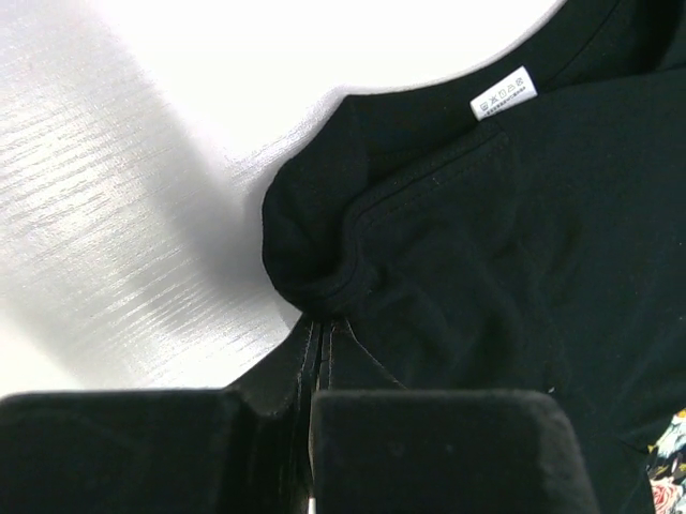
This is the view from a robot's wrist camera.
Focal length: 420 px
1. the white label, width
(Unit: inches)
Write 'None' for anything that's not in the picture.
About 0.4 inches
